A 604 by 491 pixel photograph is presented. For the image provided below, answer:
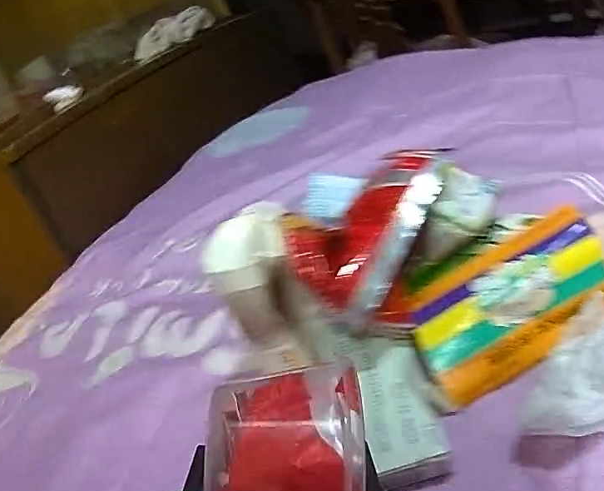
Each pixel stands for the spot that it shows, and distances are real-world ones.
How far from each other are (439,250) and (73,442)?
0.258 m

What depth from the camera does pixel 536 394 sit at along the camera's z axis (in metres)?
0.189

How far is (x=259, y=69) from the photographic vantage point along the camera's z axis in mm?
1290

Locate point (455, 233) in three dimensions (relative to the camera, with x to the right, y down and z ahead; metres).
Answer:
(0.078, -0.008, 0.254)

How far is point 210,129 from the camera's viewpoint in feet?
3.262

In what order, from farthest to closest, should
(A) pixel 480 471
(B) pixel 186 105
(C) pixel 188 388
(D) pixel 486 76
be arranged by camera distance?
1. (B) pixel 186 105
2. (D) pixel 486 76
3. (C) pixel 188 388
4. (A) pixel 480 471

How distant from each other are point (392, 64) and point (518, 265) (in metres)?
0.654

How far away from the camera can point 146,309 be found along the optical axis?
1.313 ft

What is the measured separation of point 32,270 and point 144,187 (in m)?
0.221

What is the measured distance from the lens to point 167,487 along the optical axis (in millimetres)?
240

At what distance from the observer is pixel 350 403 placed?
0.103 m

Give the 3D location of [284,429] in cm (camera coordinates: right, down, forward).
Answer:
(-0.3, 3.7, 9.8)

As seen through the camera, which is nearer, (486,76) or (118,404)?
(118,404)

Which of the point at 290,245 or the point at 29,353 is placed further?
the point at 29,353

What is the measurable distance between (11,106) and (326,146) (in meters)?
0.556

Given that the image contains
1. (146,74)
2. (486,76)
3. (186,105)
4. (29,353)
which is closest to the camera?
(29,353)

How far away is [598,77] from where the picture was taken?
0.487 m

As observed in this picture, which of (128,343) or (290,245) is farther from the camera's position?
(128,343)

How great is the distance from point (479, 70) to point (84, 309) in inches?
21.94

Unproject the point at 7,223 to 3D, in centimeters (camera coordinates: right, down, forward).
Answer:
(-39.1, -4.3, 60.6)

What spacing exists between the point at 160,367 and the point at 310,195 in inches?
6.07

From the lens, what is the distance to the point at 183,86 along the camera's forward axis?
36.92 inches

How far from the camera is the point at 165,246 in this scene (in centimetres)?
48.5
